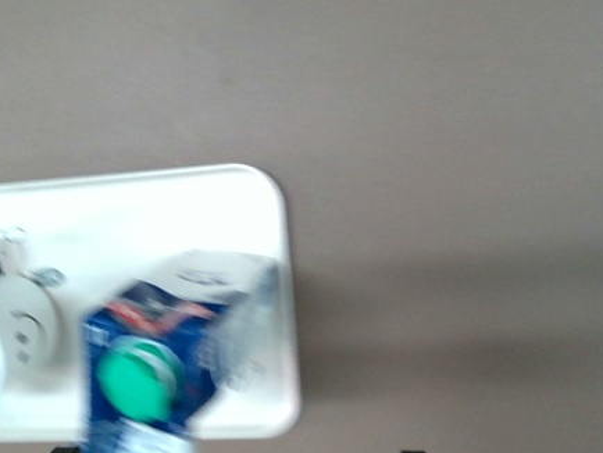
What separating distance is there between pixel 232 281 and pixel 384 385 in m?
0.164

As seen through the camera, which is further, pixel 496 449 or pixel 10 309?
pixel 496 449

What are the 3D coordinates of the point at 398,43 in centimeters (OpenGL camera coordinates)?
(6.9, 13.1, -40.2)

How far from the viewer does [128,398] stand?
242mm

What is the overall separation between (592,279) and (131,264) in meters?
0.359

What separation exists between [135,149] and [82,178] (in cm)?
5.0

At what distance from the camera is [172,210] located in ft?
1.401

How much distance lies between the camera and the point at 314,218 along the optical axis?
0.421 m

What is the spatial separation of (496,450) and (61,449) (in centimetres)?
38.7

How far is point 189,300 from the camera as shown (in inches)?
12.37

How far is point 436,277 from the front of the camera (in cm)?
41.8

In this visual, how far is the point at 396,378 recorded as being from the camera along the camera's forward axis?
43.0 centimetres

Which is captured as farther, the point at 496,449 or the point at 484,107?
the point at 496,449

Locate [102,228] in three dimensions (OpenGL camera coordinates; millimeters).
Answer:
(-163, -2, -435)

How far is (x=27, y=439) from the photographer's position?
18.31 inches

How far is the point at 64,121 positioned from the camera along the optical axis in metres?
0.429

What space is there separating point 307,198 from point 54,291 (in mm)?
228

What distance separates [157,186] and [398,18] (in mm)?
219

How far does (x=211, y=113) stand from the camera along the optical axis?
41.9 centimetres

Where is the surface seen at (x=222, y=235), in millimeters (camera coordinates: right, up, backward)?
(-62, -8, -424)
